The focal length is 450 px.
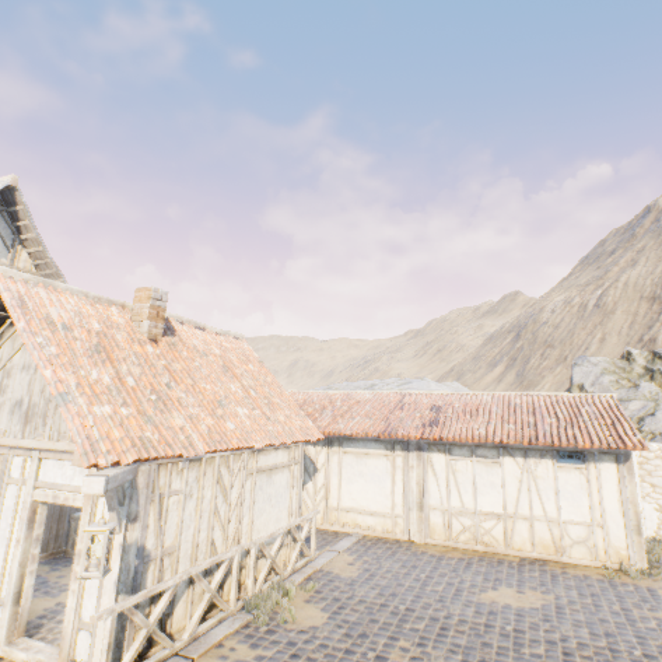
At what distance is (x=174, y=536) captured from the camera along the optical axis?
310 inches

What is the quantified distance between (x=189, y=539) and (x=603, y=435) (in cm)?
1071

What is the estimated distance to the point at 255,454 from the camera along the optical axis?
10.2 metres

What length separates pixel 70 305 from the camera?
875 cm

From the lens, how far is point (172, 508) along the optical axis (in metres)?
7.84

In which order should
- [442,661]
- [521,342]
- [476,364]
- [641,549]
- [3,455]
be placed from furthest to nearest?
[476,364] → [521,342] → [641,549] → [3,455] → [442,661]

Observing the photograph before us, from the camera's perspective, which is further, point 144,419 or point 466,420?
point 466,420

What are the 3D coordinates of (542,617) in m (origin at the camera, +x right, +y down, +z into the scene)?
(4.10, 5.50, 9.21)

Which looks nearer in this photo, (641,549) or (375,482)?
(641,549)

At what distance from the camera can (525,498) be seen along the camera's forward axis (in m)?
13.1

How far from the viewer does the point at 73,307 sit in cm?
877

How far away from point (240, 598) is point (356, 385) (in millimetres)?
23593

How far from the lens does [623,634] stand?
8.61 meters

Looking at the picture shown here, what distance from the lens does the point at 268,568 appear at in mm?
9931

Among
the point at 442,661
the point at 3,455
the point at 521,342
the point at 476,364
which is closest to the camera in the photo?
the point at 442,661

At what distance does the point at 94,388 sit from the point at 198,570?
11.4 feet

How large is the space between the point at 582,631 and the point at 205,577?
6940mm

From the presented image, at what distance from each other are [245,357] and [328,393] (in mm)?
6304

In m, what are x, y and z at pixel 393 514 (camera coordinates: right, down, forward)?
(1.96, 5.60, 14.48)

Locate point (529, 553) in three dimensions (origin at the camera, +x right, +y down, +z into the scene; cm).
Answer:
(545, 602, 1286)

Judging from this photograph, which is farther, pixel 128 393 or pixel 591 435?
pixel 591 435

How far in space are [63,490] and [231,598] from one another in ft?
12.0

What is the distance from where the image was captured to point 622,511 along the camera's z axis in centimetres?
1221
